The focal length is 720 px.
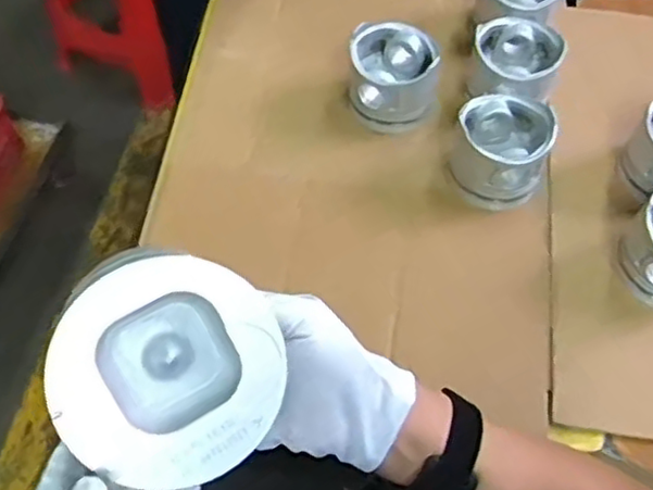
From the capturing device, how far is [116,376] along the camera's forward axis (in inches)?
12.87

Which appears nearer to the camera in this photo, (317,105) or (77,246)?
(317,105)

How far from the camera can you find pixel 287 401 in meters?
0.392

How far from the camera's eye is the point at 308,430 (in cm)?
39.5

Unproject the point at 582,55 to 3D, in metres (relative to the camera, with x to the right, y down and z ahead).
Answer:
(0.358, -0.264, 1.008)

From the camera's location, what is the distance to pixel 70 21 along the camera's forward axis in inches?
71.84

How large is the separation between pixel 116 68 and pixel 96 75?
0.289 ft

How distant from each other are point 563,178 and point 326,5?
15.75 inches

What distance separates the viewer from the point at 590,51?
100.3cm

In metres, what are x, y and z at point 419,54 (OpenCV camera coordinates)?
(0.109, -0.222, 0.846)

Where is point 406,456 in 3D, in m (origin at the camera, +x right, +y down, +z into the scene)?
(0.046, 0.121, 0.409)

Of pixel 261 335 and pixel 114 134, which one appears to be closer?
pixel 261 335

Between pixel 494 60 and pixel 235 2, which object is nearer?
pixel 494 60

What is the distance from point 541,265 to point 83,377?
0.562 m

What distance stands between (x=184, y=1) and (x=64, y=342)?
41.81 inches

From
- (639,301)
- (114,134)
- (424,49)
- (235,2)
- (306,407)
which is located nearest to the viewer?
(306,407)

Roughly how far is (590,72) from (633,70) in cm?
5.7

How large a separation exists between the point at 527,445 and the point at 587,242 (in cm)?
39.0

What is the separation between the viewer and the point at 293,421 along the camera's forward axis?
39.5cm

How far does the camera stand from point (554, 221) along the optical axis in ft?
2.600

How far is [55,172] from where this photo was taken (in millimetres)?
1660

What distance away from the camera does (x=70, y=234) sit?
1.732 metres

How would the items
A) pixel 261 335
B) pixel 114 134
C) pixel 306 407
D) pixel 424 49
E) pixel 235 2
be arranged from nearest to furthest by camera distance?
1. pixel 261 335
2. pixel 306 407
3. pixel 424 49
4. pixel 235 2
5. pixel 114 134
